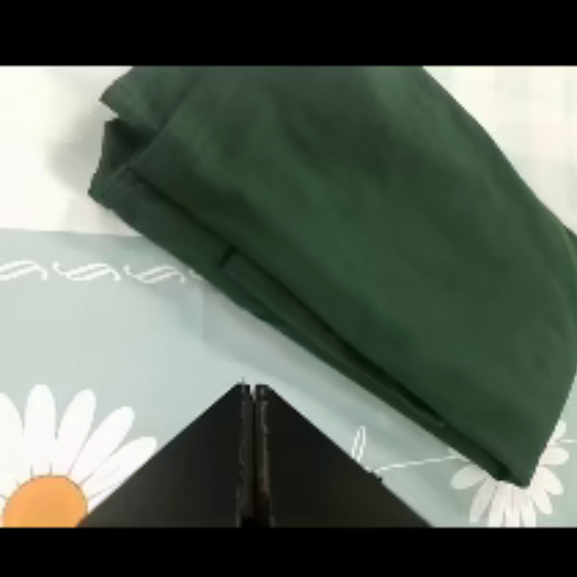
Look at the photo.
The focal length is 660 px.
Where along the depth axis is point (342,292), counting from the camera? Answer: 36 cm
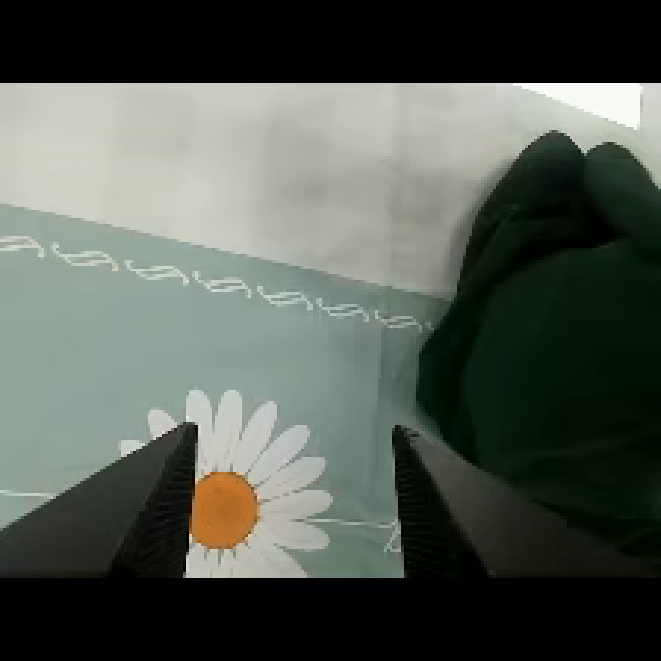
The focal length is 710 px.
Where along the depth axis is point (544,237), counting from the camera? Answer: 43 cm
